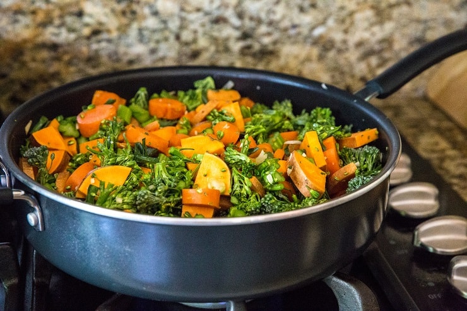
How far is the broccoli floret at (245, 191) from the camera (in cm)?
93.6
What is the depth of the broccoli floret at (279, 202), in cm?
93.4
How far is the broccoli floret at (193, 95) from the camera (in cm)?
108.5
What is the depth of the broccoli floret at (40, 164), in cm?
97.3
